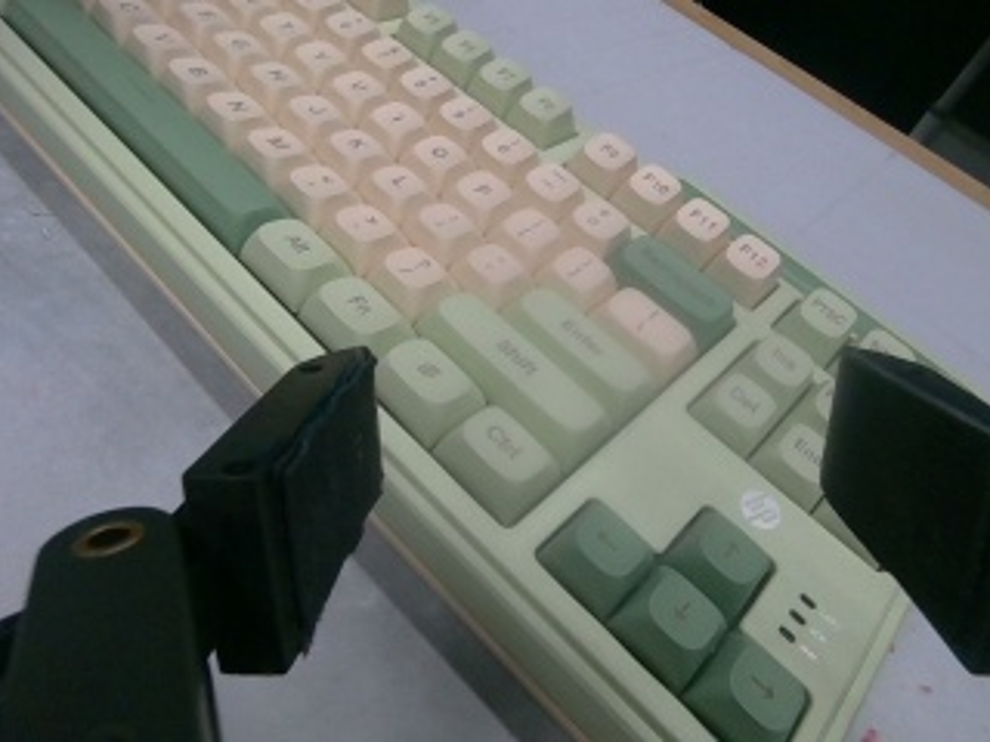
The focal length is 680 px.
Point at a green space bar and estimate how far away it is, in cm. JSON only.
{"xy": [224, 193], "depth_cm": 16.5}
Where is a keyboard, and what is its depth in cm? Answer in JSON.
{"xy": [360, 193], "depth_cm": 18.4}
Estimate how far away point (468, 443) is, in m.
0.140
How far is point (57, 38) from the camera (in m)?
0.186
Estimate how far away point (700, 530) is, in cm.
14.2
